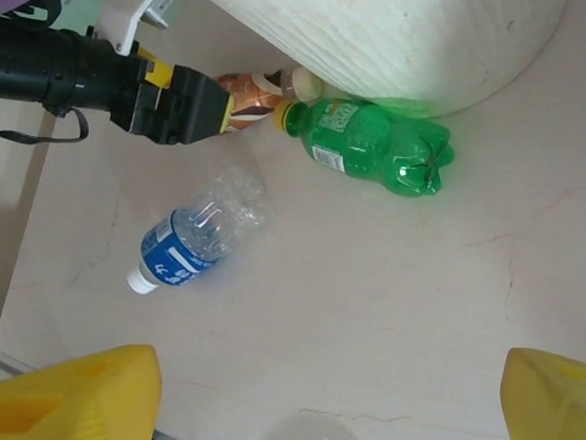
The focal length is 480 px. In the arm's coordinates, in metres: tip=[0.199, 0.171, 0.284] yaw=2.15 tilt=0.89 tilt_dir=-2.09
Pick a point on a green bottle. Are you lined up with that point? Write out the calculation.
Green bottle: at (377, 145)
Where the gripper would land if lowered vertically: (529, 352)
Gap right in the image ≈ -0.082 m
Gap up in the image ≈ 0.145 m
Image right, in the arm's axes = (cos(yaw), sin(yaw)) = (cos(2.15), sin(2.15)) = (-0.547, 0.837)
Image up, in the arm's axes = (-sin(yaw), cos(yaw)) = (-0.837, -0.547)
Move = gap right × image right + gap up × image up = -0.082 × (-0.547, 0.837) + 0.145 × (-0.837, -0.547) = (-0.077, -0.148) m
New position = tip + move = (0.199, 0.171) + (-0.077, -0.148) = (0.122, 0.023) m
Length of the move = √((-0.077)² + (-0.148)²) = 0.167 m
Lined up (within 0.02 m)? 0.167 ≥ 0.02, so no
